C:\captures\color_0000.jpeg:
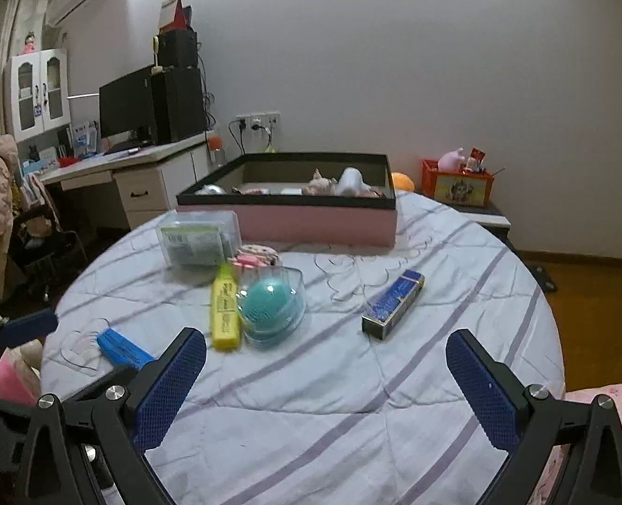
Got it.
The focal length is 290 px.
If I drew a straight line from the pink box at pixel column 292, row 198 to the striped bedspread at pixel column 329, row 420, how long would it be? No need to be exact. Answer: 0.23 metres.
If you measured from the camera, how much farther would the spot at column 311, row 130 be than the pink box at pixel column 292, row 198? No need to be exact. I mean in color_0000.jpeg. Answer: 1.03 metres.
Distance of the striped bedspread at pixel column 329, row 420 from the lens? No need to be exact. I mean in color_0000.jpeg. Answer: 0.15 metres.
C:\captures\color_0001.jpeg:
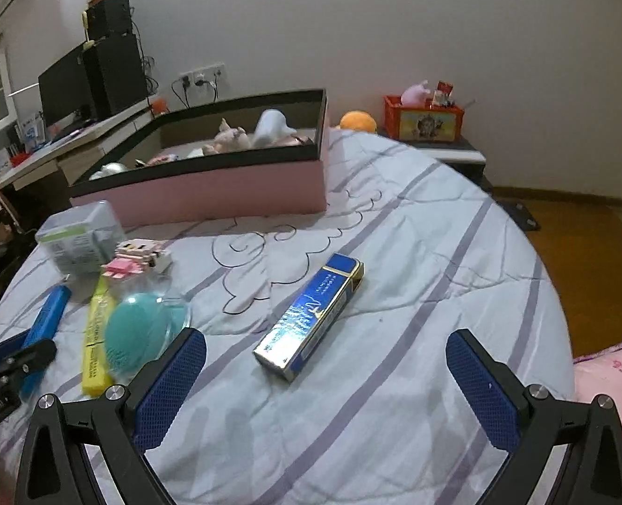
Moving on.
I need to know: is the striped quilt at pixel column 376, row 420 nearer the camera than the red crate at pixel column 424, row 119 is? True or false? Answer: True.
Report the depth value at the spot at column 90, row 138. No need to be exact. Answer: 0.76 metres.
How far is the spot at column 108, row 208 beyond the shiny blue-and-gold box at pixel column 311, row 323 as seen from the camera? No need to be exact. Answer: 0.04 metres.
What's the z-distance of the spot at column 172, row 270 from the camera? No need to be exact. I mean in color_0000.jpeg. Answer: 0.29 metres.
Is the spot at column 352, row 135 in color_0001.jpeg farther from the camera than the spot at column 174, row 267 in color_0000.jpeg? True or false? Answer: True.
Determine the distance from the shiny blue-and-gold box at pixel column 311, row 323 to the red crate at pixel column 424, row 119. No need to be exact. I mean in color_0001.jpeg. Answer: 1.14 metres.
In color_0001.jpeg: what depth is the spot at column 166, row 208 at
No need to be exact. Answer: 0.23 metres.
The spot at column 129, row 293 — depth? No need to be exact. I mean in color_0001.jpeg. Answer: 0.15 metres.
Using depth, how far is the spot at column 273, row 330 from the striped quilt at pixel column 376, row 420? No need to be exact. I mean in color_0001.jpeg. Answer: 0.06 metres.
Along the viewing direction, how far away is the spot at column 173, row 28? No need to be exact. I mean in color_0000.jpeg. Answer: 0.92 metres.
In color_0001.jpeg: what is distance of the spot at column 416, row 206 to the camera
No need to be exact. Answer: 0.22 metres.
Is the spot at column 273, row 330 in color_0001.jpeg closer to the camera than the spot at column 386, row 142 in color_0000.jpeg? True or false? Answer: True.
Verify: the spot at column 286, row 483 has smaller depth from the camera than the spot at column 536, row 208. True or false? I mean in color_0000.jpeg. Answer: True.
